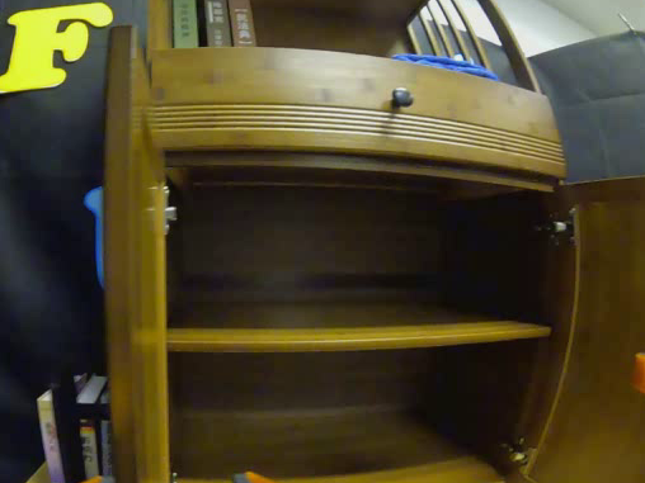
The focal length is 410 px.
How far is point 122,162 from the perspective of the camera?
130 millimetres

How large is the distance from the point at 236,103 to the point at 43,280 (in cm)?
64.2

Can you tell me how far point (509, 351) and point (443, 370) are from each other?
250 mm

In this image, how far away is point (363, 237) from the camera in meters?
0.848

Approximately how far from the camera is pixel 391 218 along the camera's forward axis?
0.868 m

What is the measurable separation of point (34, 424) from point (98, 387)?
1.269 feet

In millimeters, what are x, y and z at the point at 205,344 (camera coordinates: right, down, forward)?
(-125, 127, 414)

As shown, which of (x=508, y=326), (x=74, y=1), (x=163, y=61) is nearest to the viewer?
(x=163, y=61)

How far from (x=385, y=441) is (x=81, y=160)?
0.925 metres

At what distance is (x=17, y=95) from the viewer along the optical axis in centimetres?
70.4

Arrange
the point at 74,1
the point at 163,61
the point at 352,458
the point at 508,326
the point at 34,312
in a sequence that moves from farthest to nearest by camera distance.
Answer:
the point at 74,1 > the point at 34,312 > the point at 352,458 > the point at 508,326 > the point at 163,61

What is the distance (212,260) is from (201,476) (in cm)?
45.6

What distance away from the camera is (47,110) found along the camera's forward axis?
0.733 meters

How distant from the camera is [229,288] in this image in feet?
2.527

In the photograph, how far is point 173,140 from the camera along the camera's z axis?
40.5 centimetres

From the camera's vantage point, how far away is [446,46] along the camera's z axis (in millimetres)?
805

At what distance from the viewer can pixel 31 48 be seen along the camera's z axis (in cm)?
71.9

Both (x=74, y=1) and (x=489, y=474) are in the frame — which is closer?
(x=489, y=474)

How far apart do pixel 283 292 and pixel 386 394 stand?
362mm

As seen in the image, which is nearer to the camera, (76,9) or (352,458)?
(352,458)

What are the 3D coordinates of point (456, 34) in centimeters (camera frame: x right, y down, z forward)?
(33.7, -49.6, 74.5)

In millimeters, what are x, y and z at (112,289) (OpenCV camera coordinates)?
(-71, 18, 125)
